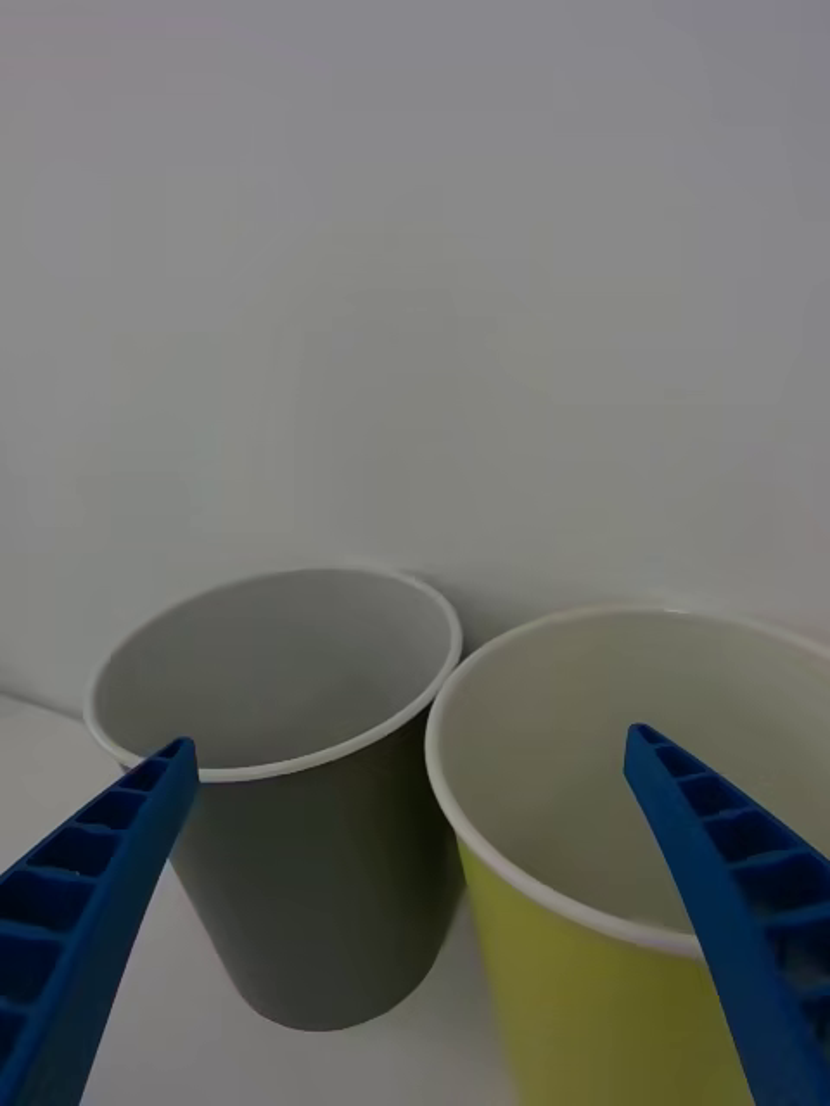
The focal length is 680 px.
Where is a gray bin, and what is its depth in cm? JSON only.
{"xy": [320, 901], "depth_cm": 35.0}
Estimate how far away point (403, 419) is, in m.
0.41
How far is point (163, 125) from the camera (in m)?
0.41
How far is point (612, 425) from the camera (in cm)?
35.7
